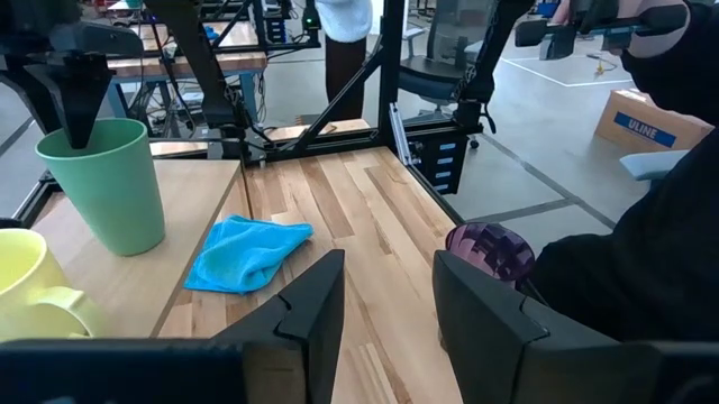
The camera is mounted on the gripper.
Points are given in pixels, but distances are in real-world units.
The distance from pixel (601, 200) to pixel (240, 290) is 96 inches.
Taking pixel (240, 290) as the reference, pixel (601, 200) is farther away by 70 inches.
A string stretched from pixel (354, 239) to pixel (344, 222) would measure 2 inches.
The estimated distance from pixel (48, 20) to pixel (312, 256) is 17 inches.
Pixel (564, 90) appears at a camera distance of 159 inches.
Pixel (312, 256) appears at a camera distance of 24 inches.
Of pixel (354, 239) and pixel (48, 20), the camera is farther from pixel (354, 239).
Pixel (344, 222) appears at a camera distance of 27 inches.
